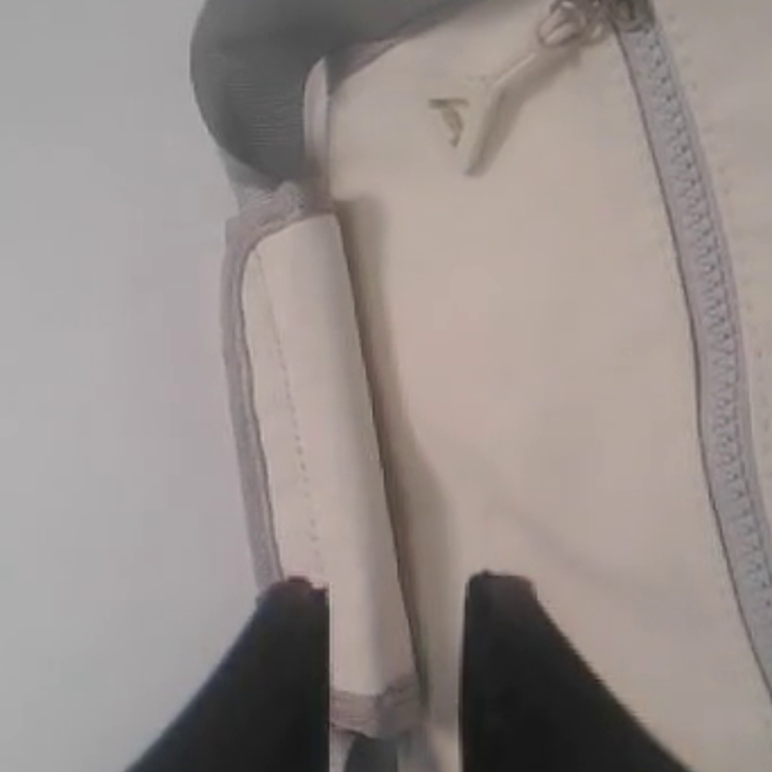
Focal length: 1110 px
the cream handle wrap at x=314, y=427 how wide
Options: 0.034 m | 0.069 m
0.034 m
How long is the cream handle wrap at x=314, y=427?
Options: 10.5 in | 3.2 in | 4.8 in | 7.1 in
4.8 in
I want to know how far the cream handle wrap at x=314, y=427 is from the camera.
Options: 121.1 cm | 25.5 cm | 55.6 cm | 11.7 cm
25.5 cm
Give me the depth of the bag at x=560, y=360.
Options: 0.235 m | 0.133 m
0.235 m
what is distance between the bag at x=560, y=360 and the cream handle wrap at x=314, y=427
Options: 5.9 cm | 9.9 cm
5.9 cm
